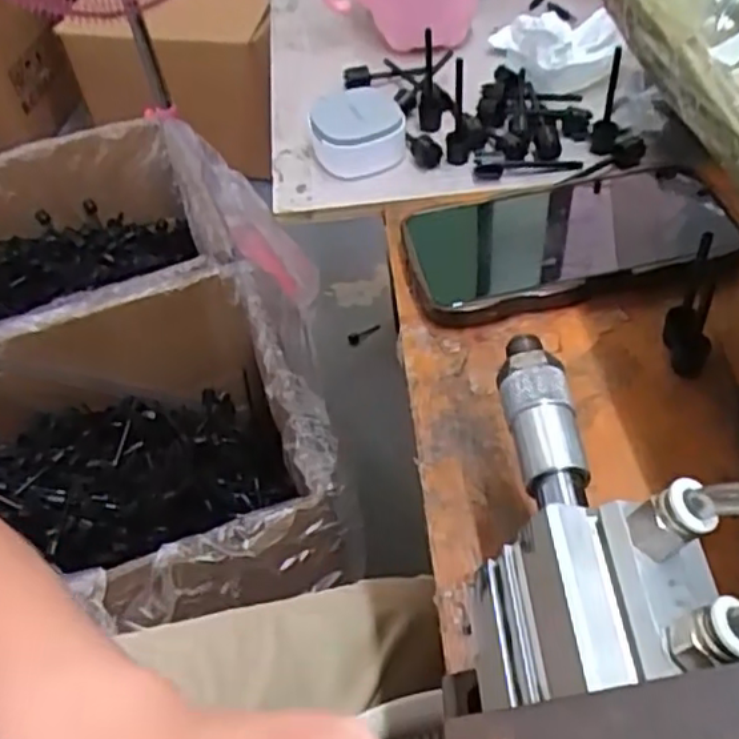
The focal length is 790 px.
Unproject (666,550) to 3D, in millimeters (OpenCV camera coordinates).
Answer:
(77, 47, 203)

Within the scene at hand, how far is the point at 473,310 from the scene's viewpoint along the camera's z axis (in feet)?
1.236

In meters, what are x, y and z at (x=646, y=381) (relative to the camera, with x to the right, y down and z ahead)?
(0.126, 0.005, 0.356)

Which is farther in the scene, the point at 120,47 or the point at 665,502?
the point at 120,47

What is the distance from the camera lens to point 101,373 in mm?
850

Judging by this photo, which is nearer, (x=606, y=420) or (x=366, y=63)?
(x=606, y=420)

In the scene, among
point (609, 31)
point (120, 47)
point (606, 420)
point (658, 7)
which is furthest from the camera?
point (120, 47)

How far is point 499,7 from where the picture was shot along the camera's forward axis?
57.6 centimetres

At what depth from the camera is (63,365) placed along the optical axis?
0.830 m

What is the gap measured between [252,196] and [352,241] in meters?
0.281

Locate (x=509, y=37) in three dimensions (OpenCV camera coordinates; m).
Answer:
(0.093, -0.220, 0.525)

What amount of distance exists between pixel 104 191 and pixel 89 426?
1.136 feet

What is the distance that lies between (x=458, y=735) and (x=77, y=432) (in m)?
0.792

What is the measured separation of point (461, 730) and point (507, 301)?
9.19 inches

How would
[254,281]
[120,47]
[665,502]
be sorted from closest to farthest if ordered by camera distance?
[665,502], [254,281], [120,47]

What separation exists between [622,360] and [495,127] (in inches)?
7.68

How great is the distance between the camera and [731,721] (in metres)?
0.160

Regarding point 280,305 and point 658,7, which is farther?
point 280,305

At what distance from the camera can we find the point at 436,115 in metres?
0.494

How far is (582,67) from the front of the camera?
1.625ft

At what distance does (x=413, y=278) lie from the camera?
403 millimetres

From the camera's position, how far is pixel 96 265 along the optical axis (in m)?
0.973

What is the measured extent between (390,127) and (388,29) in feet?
0.676
